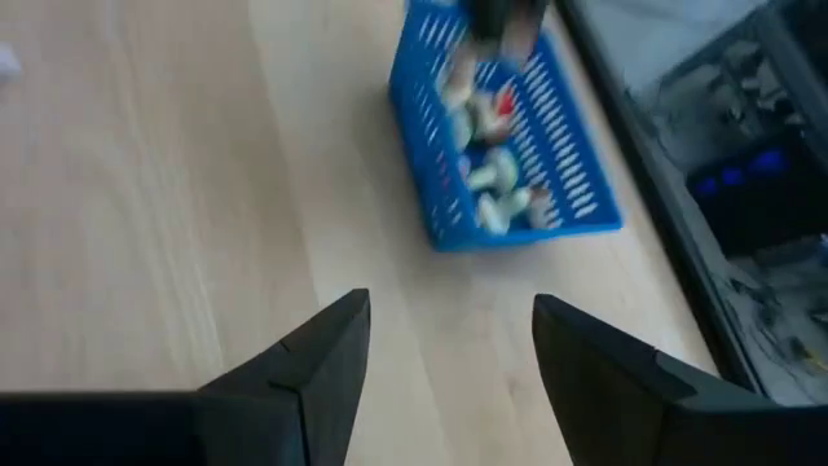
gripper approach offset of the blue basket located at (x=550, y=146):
19 cm.
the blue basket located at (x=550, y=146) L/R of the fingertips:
Right.
